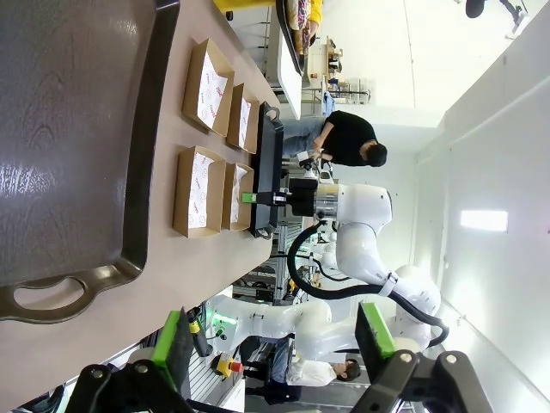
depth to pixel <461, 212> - 3.14 meters
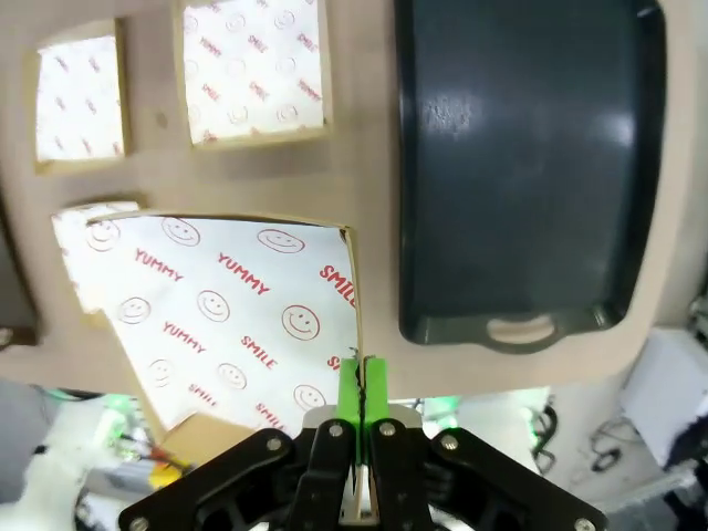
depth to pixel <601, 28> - 0.29 meters
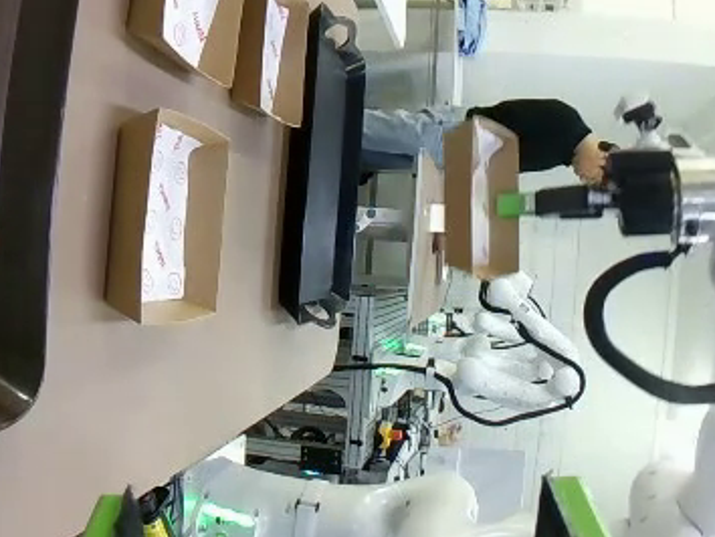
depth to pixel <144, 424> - 0.53 meters
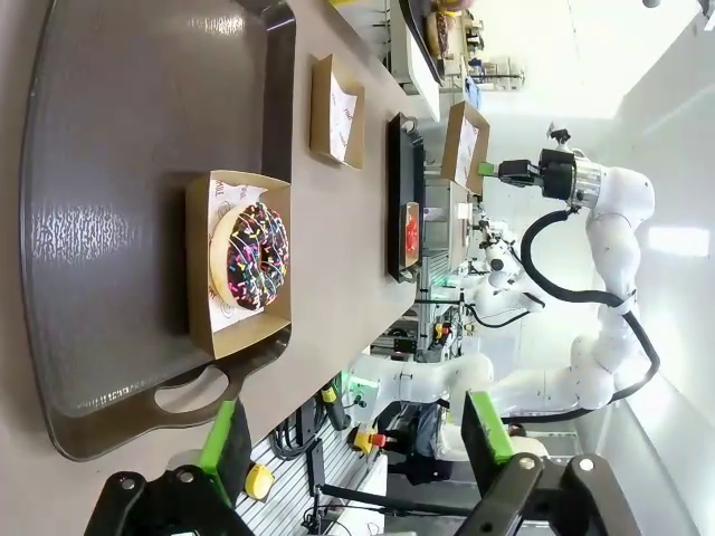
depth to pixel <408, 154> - 1.00 meters
